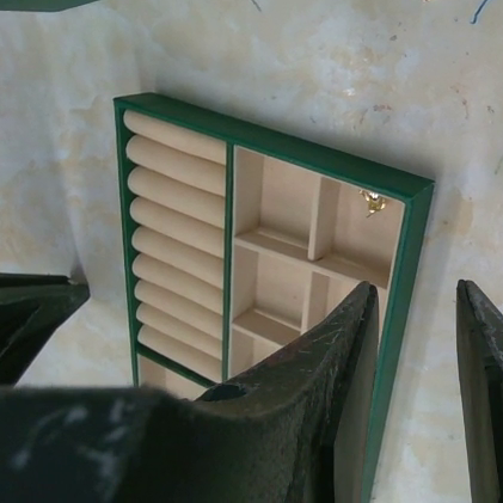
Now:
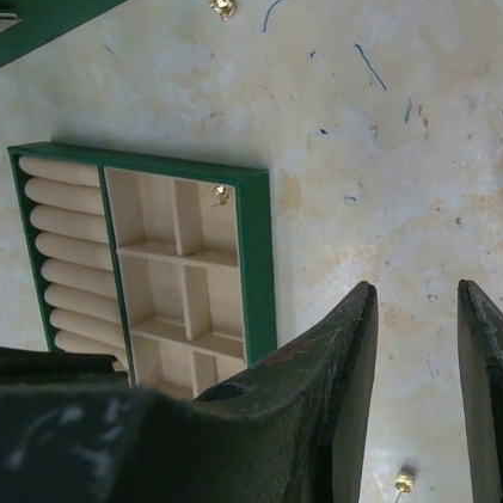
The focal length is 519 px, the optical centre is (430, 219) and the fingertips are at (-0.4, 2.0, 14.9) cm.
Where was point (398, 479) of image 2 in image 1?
out of view
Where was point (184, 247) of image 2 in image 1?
[316, 251]
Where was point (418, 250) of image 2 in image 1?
out of view
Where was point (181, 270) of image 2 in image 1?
[307, 275]
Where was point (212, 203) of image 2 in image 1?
[363, 210]
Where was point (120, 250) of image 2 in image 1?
[236, 240]
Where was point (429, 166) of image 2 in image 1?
out of view
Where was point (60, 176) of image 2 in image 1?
[173, 142]
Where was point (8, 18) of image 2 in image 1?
out of view
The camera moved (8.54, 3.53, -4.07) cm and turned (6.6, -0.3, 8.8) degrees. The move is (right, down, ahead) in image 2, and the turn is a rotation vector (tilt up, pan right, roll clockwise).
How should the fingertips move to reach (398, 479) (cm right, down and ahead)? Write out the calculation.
In image 1: out of view, so can't triangulate
Estimated depth ≈ 28.7 cm
Right of the camera = (x - centre x) · depth / focal length = (398 - 430) · 28.7 / 519 = -1.8 cm
Down from the camera = (y - centre y) · depth / focal length = (479 - 219) · 28.7 / 519 = 14.4 cm
Offset = (right, down, depth) - fingertips = (-1.8, 14.4, 28.7) - (-0.4, 2.0, 14.9) = (-1.4, 12.4, 13.8) cm
Is that point where the fingertips would close? no
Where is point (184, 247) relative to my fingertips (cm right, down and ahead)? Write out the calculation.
In image 1: (316, 251)
Lens distortion: small
Corrected for the turn = (316, 251) rotated by (-6.6, 0.3, -8.8) degrees = (328, 329)
Parallax in x = 328 - 184 = 144 px
Pixels from centre = 328 - 430 = -102 px
Depth = (focal length · move right - pixels from centre · move ahead) / parallax = (519 · 8.54 - (-102) · (-4.07)) / 144 = (4432.26 - 415.14) / 144 = 4017.12 / 144 = 27.9 cm
Right of the camera = (x - centre x) · depth / focal length = (184 - 430) · 27.9 / 519 = -13.2 cm
Down from the camera = (y - centre y) · depth / focal length = (247 - 219) · 27.9 / 519 = 1.5 cm
Offset = (right, down, depth) - fingertips = (-13.2, 1.5, 27.9) - (-0.4, 2.0, 14.9) = (-12.8, -0.5, 13.0) cm
Is that point where the fingertips would close? no
